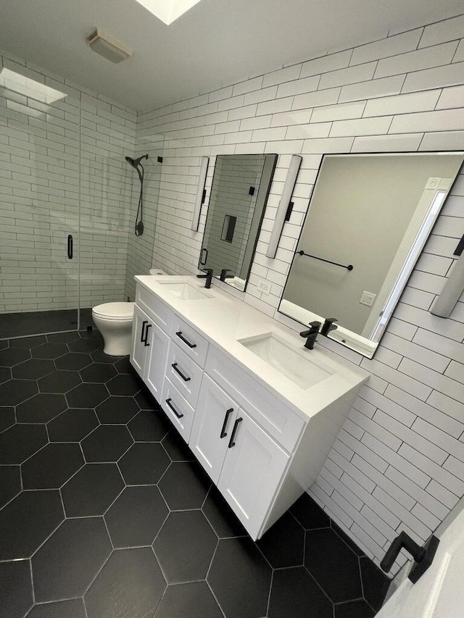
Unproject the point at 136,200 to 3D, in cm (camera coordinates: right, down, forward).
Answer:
(-117, -133, 301)

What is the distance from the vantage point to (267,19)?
1.17 meters

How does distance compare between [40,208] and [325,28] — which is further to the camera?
[40,208]

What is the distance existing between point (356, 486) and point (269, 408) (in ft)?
2.54

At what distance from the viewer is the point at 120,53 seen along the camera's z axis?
5.41 ft

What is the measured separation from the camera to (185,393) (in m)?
1.49

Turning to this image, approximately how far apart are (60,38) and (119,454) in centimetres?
281

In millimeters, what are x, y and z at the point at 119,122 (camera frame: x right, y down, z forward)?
(-1259, -2081, 2748)

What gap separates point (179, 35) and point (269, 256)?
1.35 meters

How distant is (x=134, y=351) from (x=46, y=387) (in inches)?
26.5

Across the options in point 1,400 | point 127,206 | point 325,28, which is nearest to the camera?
point 325,28

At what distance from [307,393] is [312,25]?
167cm

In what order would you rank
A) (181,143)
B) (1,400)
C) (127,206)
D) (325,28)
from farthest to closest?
1. (127,206)
2. (181,143)
3. (1,400)
4. (325,28)

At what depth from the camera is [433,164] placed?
997mm

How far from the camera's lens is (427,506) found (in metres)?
1.07

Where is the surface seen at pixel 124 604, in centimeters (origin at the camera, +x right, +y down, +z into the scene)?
(-42, 116, 97)

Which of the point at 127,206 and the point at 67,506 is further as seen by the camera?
the point at 127,206

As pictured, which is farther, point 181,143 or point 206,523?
point 181,143

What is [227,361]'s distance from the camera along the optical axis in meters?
1.18

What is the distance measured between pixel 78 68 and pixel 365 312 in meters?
2.98

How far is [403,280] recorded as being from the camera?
3.55 ft

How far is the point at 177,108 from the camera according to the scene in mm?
2312

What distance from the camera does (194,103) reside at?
2113mm
